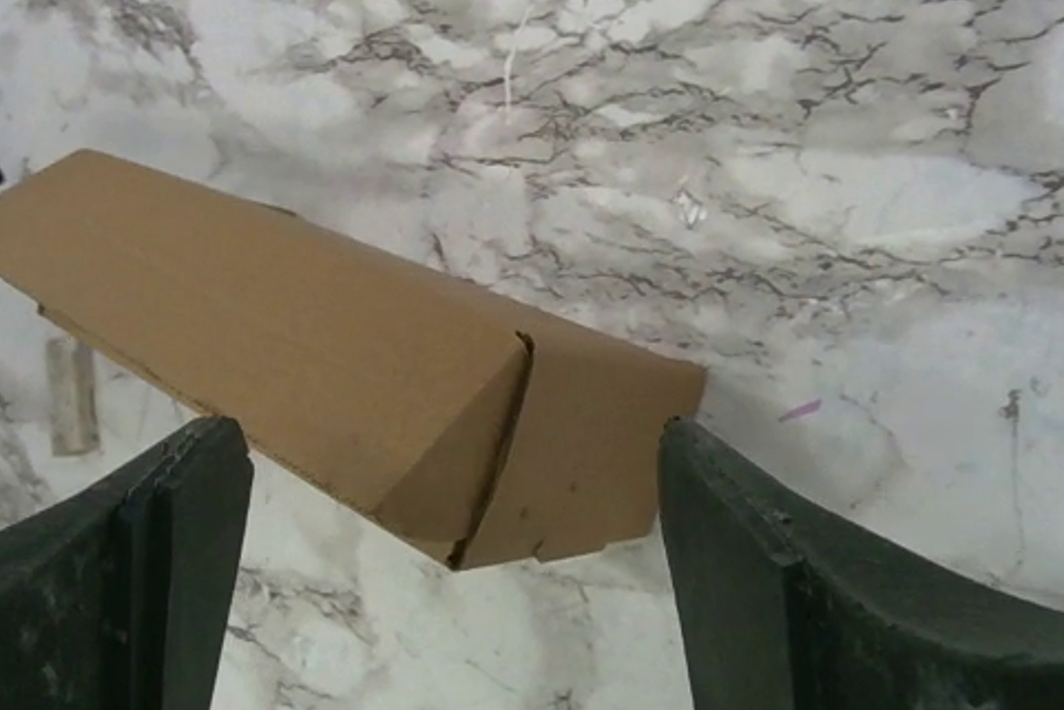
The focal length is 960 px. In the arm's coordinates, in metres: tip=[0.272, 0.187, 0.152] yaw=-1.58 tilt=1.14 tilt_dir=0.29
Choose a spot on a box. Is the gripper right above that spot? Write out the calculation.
Box: at (337, 355)
Going straight down, the gripper lands at: (742, 457)
Offset right in the picture ≈ -0.050 m
Offset up in the picture ≈ 0.021 m
Picture right, in the arm's axes = (cos(yaw), sin(yaw)) = (cos(-1.58), sin(-1.58)) = (-0.009, -1.000)
Picture up, in the arm's axes = (-sin(yaw), cos(yaw)) = (1.000, -0.009)
Move = offset right × picture right + offset up × picture up = -0.050 × (-0.009, -1.000) + 0.021 × (1.000, -0.009) = (0.021, 0.050) m
Goal = tip + move = (0.272, 0.187) + (0.021, 0.050) = (0.293, 0.237) m
Distance to move = √(0.021² + 0.050²) = 0.054 m
Lined up (within 0.02 m)? 0.054 ≥ 0.02, so no
